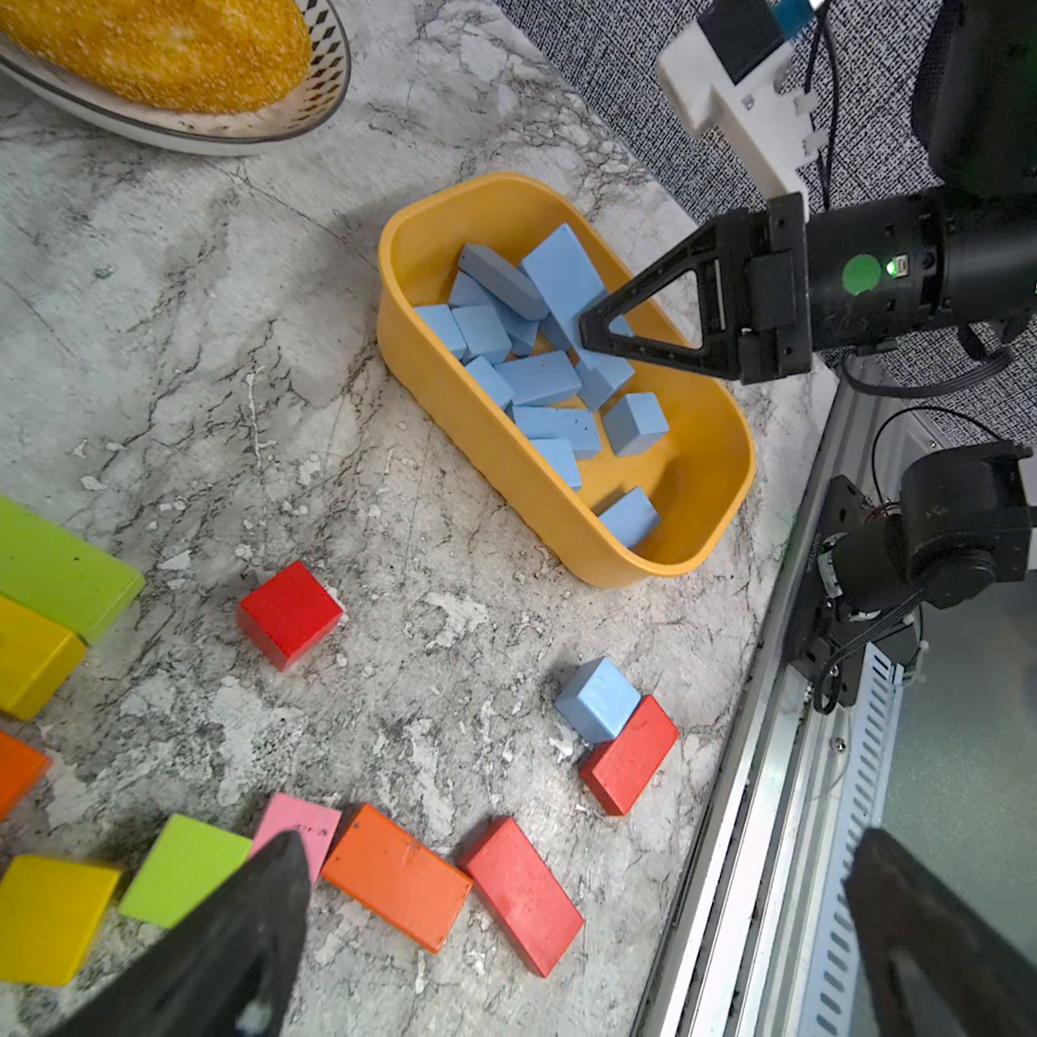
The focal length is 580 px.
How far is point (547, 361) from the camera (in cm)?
37.4
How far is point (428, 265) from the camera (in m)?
0.351
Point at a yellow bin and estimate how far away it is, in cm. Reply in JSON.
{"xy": [503, 210], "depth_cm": 36.6}
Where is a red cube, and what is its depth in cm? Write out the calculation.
Pixel: (289, 613)
Edges: (263, 585), (315, 644)
Apparent size = √((315 − 263)² + (644 − 585)²) = 79 px
True size ≈ 3.1 cm
Depth = focal length × true size / apparent size = 580 × 3.1 / 79 = 22.8 cm
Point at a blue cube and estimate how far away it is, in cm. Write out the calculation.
Pixel: (594, 703)
Edges: (572, 676), (624, 727)
Apparent size = √((624 − 572)² + (727 − 676)²) = 73 px
True size ≈ 3.6 cm
Depth = focal length × true size / apparent size = 580 × 3.6 / 73 = 28.6 cm
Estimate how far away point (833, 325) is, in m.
0.247
